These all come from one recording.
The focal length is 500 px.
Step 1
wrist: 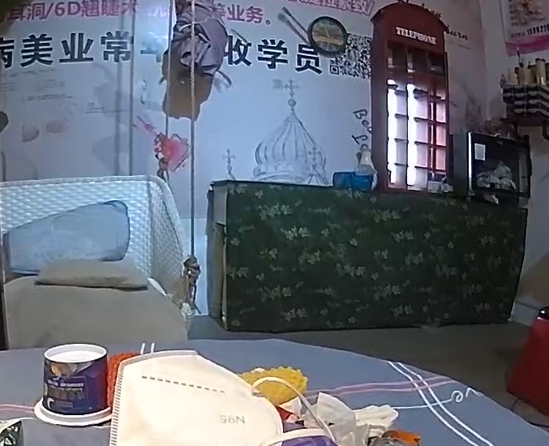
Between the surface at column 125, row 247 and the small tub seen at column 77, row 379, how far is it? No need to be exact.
About 1.5 meters
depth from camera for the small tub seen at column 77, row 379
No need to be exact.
About 0.4 meters
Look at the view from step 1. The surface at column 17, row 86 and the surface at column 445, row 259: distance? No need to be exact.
About 2.5 meters
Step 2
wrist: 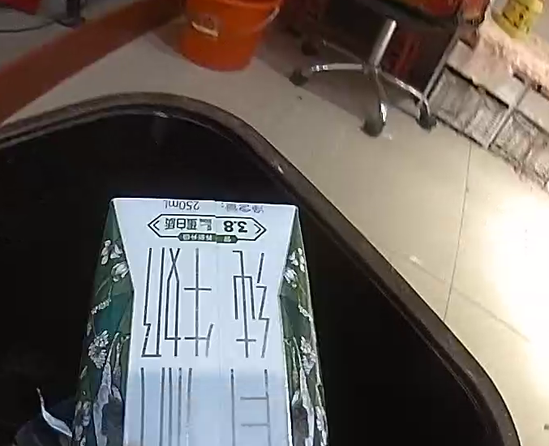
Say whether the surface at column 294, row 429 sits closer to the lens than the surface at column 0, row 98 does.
Yes
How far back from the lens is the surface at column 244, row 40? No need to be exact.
About 1.4 meters
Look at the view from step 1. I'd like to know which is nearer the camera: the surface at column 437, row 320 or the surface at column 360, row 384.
The surface at column 360, row 384
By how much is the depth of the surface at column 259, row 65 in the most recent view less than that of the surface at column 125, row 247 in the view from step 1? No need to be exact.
0.3 meters
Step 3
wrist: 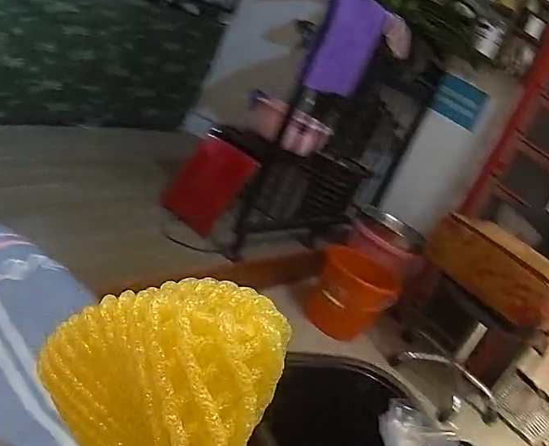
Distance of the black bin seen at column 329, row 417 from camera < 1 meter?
Yes
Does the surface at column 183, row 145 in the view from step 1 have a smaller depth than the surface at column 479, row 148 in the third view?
No
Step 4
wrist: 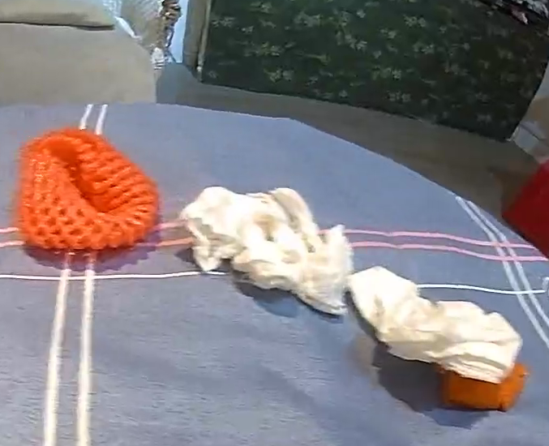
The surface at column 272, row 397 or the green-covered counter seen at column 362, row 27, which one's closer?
The surface at column 272, row 397
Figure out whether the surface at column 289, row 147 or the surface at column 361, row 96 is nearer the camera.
The surface at column 289, row 147
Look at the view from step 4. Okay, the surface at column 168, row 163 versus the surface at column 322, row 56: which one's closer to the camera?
The surface at column 168, row 163
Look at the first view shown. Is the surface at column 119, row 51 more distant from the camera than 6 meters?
No
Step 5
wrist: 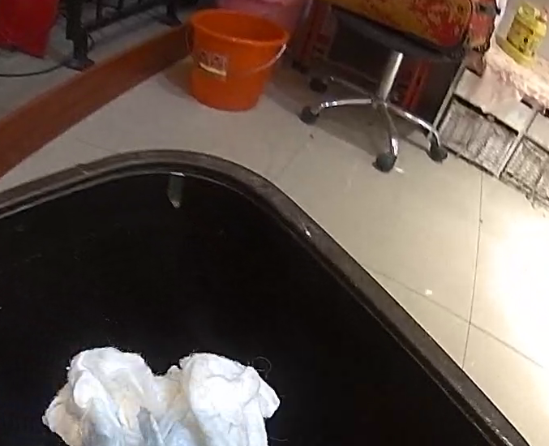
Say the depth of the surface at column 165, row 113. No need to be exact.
About 1.4 meters
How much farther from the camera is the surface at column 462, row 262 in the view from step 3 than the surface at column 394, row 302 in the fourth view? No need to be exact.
1.3 meters
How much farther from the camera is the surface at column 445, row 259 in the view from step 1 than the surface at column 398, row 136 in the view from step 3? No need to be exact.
0.4 meters
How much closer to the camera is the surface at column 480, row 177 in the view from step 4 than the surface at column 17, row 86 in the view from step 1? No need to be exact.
0.4 meters
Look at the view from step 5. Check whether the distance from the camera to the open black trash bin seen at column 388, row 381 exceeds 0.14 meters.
Yes
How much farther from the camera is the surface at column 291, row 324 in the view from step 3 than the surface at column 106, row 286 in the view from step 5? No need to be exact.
1.4 meters
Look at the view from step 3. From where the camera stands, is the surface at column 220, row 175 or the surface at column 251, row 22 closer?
The surface at column 220, row 175
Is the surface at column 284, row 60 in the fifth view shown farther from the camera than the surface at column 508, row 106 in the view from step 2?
Yes
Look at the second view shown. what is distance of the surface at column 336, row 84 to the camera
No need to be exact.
About 1.6 meters
